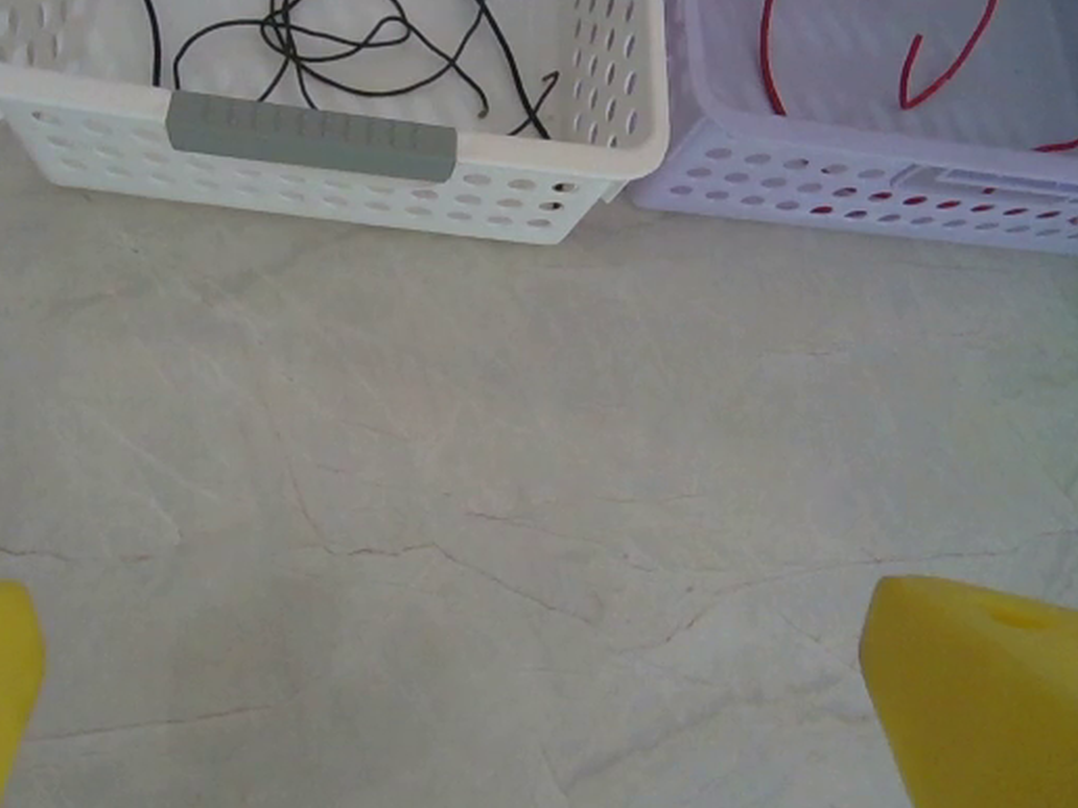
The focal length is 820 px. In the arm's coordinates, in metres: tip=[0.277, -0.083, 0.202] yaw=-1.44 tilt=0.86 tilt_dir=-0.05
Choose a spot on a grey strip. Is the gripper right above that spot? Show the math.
Grey strip: at (207, 124)
Spot straight below the gripper: (330, 640)
Offset right in the image ≈ -0.046 m
Offset up in the image ≈ 0.129 m
Image right, in the arm's axes = (cos(yaw), sin(yaw)) = (cos(-1.44), sin(-1.44)) = (0.130, -0.991)
Image up, in the arm's axes = (-sin(yaw), cos(yaw)) = (0.991, 0.130)
Move = offset right × image right + offset up × image up = -0.046 × (0.130, -0.991) + 0.129 × (0.991, 0.130) = (0.122, 0.062) m
Target = tip + move = (0.277, -0.083) + (0.122, 0.062) = (0.399, -0.021) m
Distance to move = √(0.122² + 0.062²) = 0.137 m
Lined up (within 0.02 m)? 0.137 ≥ 0.02, so no
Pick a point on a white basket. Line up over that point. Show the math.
White basket: at (40, 30)
Spot straight below the gripper: (330, 640)
Offset right in the image ≈ -0.110 m
Offset up in the image ≈ 0.191 m
Image right, in the arm's axes = (cos(yaw), sin(yaw)) = (cos(-1.44), sin(-1.44)) = (0.130, -0.991)
Image up, in the arm's axes = (-sin(yaw), cos(yaw)) = (0.991, 0.130)
Move = offset right × image right + offset up × image up = -0.110 × (0.130, -0.991) + 0.191 × (0.991, 0.130) = (0.175, 0.134) m
Target = tip + move = (0.277, -0.083) + (0.175, 0.134) = (0.452, 0.051) m
Distance to move = √(0.175² + 0.134²) = 0.220 m
Lined up to begin with (within 0.02 m)? 0.220 ≥ 0.02, so no
